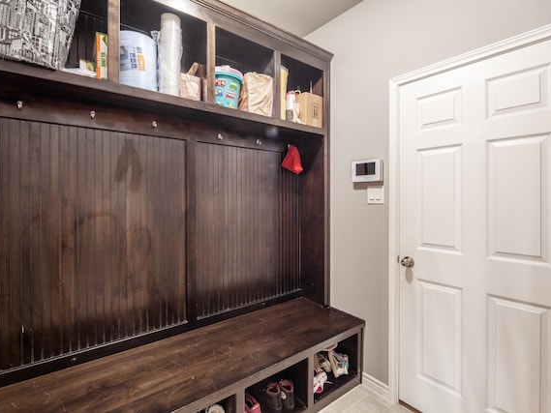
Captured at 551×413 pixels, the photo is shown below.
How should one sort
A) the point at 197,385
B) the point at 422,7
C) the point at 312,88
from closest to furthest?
the point at 197,385 < the point at 422,7 < the point at 312,88

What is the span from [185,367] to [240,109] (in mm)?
1489

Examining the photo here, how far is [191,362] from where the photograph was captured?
1.49 m

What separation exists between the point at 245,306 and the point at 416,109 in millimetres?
1755

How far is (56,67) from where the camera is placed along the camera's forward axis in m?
1.13

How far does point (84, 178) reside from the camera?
1438 millimetres

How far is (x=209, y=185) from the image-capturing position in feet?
6.18

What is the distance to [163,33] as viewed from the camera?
4.68ft

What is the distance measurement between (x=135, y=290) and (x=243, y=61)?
5.64 feet

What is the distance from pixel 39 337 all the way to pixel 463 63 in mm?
2608

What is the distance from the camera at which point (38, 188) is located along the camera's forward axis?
1.32 m

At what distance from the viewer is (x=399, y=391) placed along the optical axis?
1862 mm

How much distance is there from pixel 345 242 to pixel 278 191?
65 centimetres

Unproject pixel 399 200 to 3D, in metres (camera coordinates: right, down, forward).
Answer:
(0.80, -0.04, 1.84)

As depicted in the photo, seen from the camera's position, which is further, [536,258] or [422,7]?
[422,7]

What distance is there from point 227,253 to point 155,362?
2.51ft

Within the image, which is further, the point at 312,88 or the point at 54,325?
the point at 312,88

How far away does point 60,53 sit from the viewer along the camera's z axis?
114 centimetres

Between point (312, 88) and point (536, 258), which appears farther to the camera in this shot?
point (312, 88)

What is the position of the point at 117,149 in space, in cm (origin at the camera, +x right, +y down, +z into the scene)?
(-87, -32, 152)

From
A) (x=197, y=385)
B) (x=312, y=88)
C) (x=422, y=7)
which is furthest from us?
(x=312, y=88)

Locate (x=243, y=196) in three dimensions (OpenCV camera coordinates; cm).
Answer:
(-24, -7, 206)

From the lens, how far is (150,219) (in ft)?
5.40
